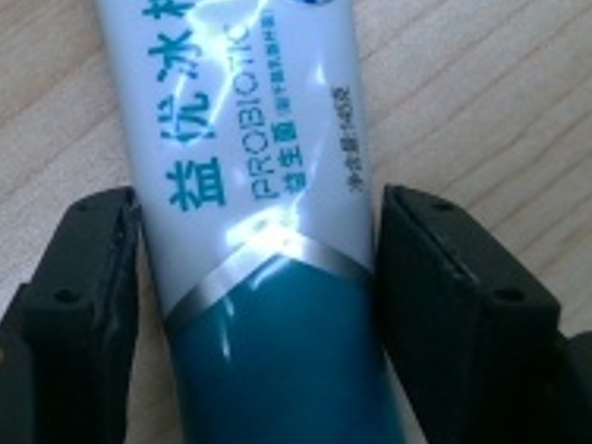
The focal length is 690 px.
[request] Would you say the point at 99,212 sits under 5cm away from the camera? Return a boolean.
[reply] false
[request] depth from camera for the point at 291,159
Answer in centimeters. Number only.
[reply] 8.8
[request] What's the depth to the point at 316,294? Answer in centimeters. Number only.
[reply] 8.5
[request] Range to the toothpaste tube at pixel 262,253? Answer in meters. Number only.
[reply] 0.085
